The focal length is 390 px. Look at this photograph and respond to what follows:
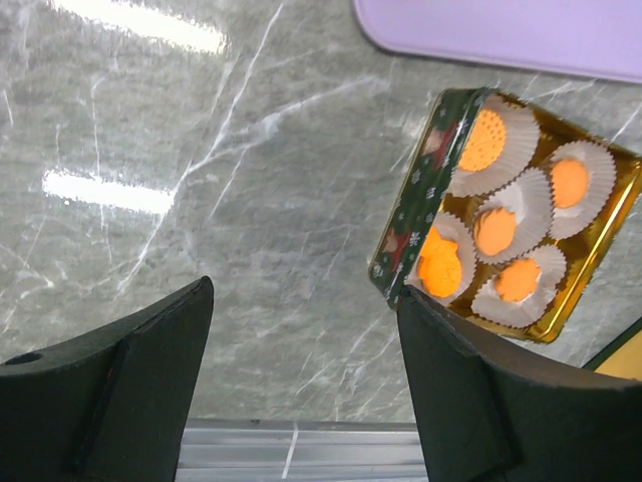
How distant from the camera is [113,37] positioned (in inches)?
9.30

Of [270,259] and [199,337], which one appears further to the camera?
[270,259]

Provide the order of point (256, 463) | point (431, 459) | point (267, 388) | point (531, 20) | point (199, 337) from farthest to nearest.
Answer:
1. point (256, 463)
2. point (267, 388)
3. point (531, 20)
4. point (199, 337)
5. point (431, 459)

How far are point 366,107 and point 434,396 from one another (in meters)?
0.23

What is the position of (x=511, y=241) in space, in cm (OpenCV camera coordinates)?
(16.1, -0.2, 32.9)

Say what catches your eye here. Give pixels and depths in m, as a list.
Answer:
- central tin (407, 216): 0.297 m

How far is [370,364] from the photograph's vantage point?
0.37 m

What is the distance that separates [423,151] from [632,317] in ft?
1.12

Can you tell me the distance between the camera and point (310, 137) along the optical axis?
0.933ft

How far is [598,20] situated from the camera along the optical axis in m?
0.30

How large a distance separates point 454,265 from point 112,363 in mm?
289

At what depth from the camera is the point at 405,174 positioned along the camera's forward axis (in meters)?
0.31

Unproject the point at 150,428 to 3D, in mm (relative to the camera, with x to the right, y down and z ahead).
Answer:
(-42, 46, 97)

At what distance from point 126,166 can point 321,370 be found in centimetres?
23.5

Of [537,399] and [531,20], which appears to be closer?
[537,399]

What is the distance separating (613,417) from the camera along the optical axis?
0.05 m

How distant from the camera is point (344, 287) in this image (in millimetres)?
336

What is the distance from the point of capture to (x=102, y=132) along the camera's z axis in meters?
0.25
